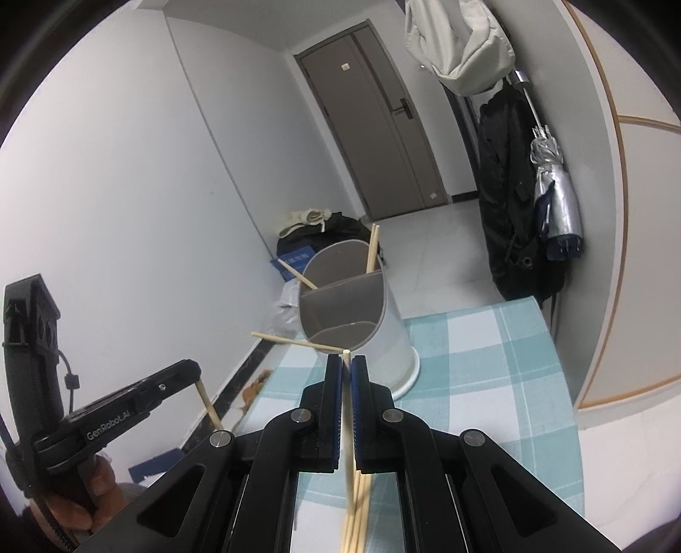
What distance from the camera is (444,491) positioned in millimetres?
46

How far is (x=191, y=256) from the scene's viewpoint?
0.994 metres

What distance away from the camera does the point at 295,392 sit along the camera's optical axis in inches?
14.63

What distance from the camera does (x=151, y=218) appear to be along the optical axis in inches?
32.29

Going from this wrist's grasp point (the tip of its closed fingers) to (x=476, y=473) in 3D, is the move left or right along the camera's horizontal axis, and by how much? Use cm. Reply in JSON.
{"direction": "right", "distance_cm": 3.2}

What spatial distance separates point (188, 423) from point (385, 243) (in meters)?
1.734

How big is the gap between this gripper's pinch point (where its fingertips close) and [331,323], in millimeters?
181

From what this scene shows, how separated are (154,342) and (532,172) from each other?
47.98 inches

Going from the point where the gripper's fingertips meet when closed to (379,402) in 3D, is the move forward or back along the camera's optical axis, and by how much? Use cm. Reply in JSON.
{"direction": "back", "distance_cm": 4.0}

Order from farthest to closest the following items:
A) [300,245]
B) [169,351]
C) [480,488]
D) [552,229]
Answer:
[300,245] → [169,351] → [552,229] → [480,488]

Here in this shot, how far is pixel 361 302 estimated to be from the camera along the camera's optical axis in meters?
0.291

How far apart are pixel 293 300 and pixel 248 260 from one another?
31.7cm

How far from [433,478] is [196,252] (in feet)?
3.967

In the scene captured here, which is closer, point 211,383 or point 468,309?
point 468,309

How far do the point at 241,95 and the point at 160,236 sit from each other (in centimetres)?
118.7

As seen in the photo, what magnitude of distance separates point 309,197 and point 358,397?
1970 millimetres

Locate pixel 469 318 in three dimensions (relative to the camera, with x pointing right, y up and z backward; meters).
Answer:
(0.181, -0.036, -0.361)

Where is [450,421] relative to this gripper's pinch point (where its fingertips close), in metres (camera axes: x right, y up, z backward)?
(0.107, -0.098, -0.110)

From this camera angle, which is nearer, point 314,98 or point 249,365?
point 249,365

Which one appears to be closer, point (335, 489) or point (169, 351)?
point (335, 489)

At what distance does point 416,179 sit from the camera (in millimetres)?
2231

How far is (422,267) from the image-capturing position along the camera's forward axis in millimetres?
1435

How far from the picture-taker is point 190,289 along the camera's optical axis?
3.200 ft

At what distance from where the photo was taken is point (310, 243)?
132.1 centimetres

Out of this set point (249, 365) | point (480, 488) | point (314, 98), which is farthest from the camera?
point (314, 98)

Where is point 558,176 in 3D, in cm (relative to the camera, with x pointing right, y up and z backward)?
(32.6, 18.4, -27.8)

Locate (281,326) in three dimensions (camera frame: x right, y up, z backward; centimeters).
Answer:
(-32.5, -15.3, -123.9)
